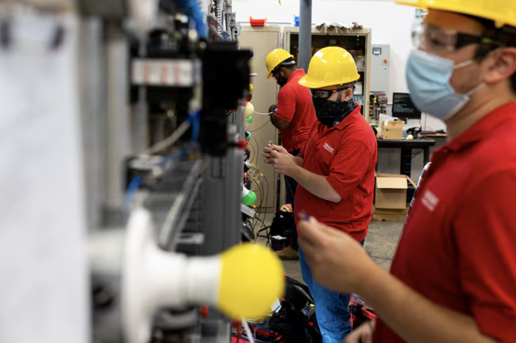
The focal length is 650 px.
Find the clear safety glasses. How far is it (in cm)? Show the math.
Location: (445, 39)
Edges: (412, 36), (504, 44)
Span in the image = √((504 - 412)² + (44 - 36)²) = 92 px
Real span ≈ 17.9 cm
Distance from the camera = focal length × real span / span in the image = 650 × 17.9 / 92 = 126.5 cm
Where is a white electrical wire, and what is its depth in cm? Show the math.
Location: (169, 139)
Edges: (148, 154), (189, 124)
Span in the image = √((189 - 148)² + (154 - 124)²) = 51 px
Real span ≈ 7.9 cm
Distance from the camera = focal length × real span / span in the image = 650 × 7.9 / 51 = 100.7 cm
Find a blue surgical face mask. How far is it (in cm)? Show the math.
Location: (435, 85)
Edges: (411, 53), (457, 112)
Span in the image = √((457 - 411)² + (112 - 53)²) = 75 px
Real span ≈ 14.8 cm
Distance from the camera = focal length × real span / span in the image = 650 × 14.8 / 75 = 128.3 cm
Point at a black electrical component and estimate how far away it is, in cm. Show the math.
Location: (221, 92)
Edges: (210, 154), (229, 42)
Span in the image = √((229 - 210)² + (154 - 42)²) = 114 px
Real span ≈ 17.6 cm
Distance from the camera = focal length × real span / span in the image = 650 × 17.6 / 114 = 100.4 cm
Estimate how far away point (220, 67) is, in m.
1.01
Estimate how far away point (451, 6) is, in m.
1.23
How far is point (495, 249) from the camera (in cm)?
104.4
